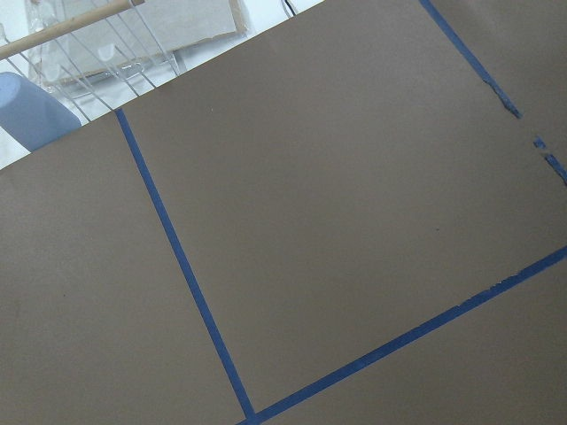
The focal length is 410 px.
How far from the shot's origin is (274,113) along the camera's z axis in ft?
1.615

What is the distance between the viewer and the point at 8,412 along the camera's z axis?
0.435m

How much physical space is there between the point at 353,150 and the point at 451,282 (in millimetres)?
175

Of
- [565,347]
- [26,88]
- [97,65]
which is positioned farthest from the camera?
[97,65]

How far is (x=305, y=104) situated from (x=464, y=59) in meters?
0.193

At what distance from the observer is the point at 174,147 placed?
496 millimetres

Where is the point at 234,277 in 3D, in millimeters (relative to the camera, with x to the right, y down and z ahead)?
(-54, 68, 446)

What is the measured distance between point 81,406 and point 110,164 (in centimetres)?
27.2

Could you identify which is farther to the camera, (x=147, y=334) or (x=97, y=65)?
(x=97, y=65)

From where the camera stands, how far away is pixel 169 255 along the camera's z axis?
461 millimetres

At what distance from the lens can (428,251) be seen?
1.405 feet

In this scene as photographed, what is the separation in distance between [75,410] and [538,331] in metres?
0.471

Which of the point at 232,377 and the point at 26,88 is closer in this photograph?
the point at 232,377

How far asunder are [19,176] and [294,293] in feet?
1.224

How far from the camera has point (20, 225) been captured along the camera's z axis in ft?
1.618

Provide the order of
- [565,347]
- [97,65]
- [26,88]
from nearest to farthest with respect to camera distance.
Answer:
[565,347] < [26,88] < [97,65]

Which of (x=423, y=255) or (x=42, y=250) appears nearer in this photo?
(x=423, y=255)

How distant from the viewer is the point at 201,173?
0.483 m

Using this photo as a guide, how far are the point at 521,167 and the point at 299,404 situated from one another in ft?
1.105

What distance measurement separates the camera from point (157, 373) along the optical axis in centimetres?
42.8

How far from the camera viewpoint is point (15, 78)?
0.472 metres

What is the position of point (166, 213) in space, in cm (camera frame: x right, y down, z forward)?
(-13.6, -0.1, 47.5)

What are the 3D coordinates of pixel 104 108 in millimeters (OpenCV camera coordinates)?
(-263, -157, 605)
